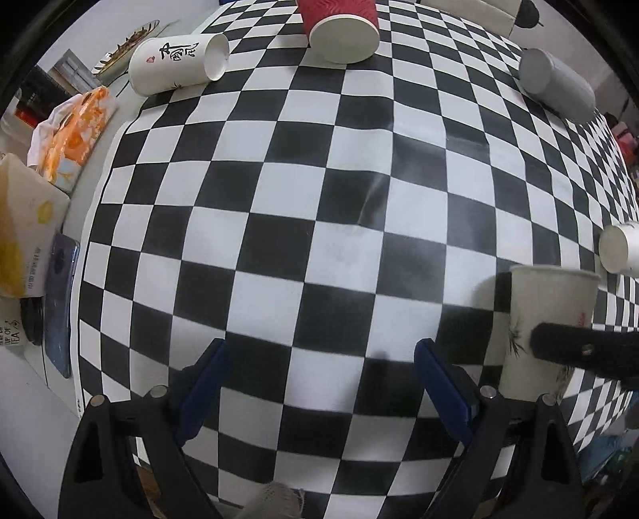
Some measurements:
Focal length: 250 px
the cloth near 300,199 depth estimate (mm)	177
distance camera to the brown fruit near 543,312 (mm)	Brown fruit not found
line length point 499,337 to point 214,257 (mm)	237
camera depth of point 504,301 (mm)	162
